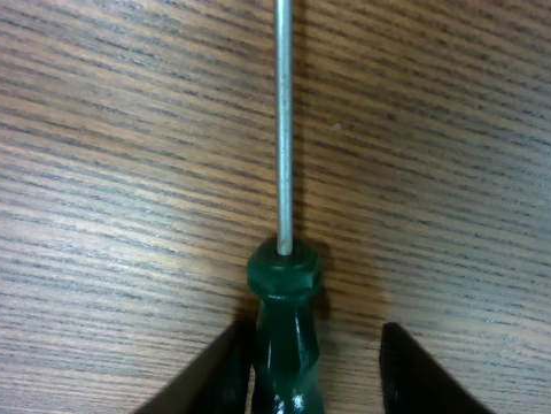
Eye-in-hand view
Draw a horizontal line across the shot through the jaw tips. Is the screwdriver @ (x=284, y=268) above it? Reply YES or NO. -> YES
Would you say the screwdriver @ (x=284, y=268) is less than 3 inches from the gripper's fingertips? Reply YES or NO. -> YES
